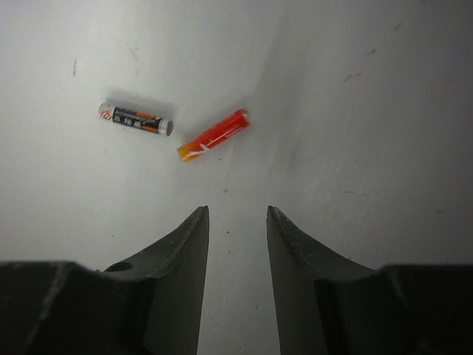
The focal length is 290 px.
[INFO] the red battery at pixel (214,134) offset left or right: left 0.5 in
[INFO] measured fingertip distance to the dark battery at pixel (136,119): 3.0 in
